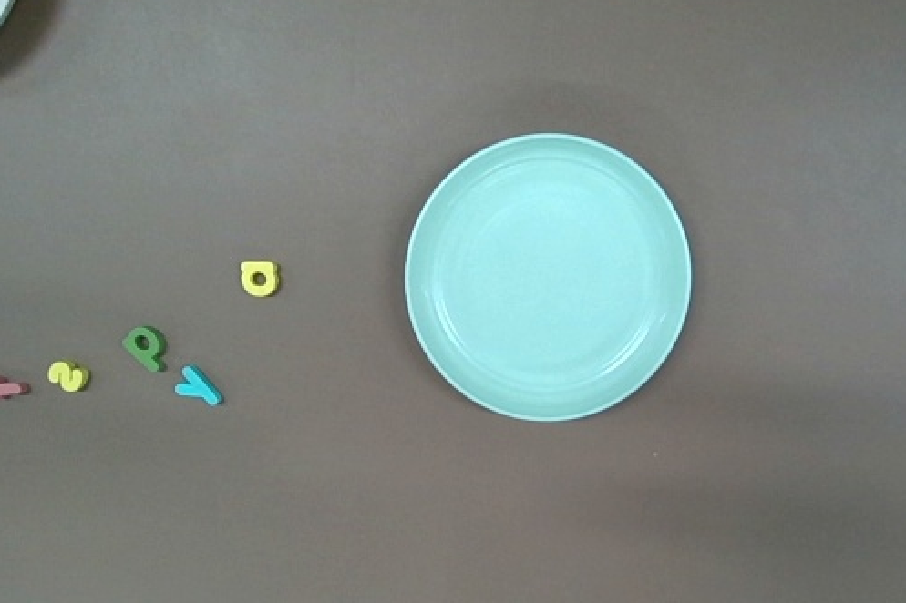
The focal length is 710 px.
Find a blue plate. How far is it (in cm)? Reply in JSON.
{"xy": [547, 274], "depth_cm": 50.6}
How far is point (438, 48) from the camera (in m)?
0.476
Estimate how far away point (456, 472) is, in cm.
55.1
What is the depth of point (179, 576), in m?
0.575
